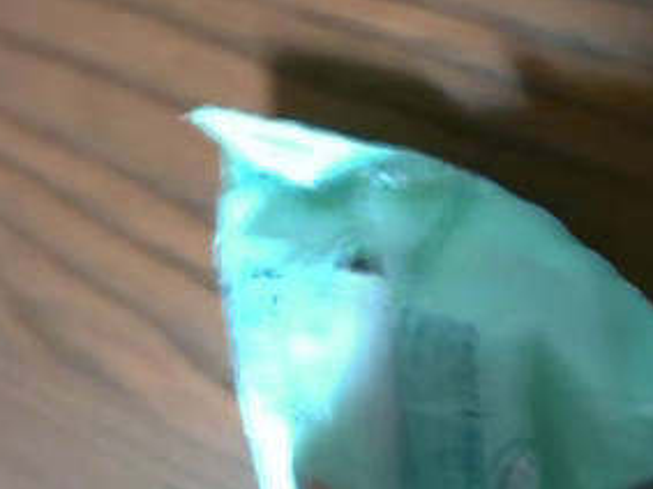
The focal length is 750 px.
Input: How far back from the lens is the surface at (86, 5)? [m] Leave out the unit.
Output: 0.130
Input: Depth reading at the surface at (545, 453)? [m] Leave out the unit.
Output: 0.078
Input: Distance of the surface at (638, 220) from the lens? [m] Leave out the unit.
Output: 0.088
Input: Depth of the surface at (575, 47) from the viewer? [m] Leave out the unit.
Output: 0.087
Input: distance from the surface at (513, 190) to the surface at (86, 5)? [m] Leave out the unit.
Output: 0.078
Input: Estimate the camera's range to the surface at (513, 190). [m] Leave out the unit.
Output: 0.097
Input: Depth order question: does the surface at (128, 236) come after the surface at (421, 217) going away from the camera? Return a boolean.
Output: True
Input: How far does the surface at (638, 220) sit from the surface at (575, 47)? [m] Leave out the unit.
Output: 0.022
